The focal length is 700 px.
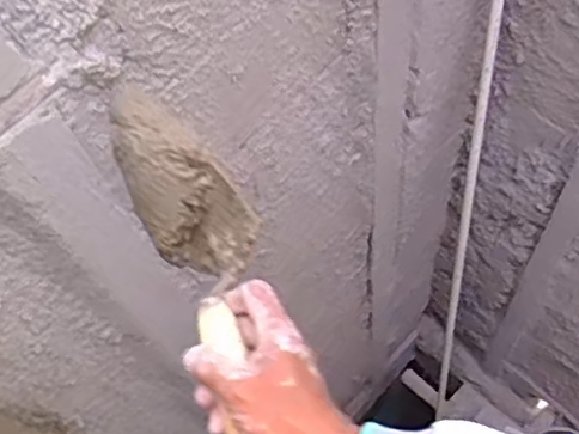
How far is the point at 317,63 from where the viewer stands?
1.009 metres

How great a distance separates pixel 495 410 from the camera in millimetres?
2550

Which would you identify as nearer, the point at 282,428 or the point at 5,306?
the point at 282,428

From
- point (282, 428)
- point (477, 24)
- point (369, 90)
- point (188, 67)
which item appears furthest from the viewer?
point (477, 24)

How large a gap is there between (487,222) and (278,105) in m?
1.009

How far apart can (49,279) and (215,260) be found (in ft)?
1.298

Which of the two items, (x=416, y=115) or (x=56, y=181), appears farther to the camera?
(x=416, y=115)

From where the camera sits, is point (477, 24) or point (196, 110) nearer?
point (196, 110)

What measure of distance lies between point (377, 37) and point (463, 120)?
57.3cm

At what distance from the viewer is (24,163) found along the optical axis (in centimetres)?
68.7

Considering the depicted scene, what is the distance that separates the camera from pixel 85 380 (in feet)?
3.425

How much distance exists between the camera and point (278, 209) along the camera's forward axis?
1198 mm

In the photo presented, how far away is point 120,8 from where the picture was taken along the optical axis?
2.264 feet

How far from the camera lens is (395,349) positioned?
2.691 m

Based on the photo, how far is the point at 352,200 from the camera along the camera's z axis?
4.601 ft

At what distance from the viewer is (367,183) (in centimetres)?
140.6

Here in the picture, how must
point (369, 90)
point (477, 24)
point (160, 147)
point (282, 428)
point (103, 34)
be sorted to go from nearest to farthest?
point (282, 428), point (160, 147), point (103, 34), point (369, 90), point (477, 24)

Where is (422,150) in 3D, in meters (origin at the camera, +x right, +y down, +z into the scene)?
(0.295, -0.146, 1.539)

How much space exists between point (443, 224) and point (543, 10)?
35.27 inches

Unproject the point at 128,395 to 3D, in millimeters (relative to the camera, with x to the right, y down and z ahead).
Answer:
(-271, 303, 1194)

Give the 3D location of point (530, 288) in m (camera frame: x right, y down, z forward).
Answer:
(0.679, 0.202, 1.918)

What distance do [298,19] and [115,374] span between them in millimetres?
606

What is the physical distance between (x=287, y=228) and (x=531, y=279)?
90.1 cm
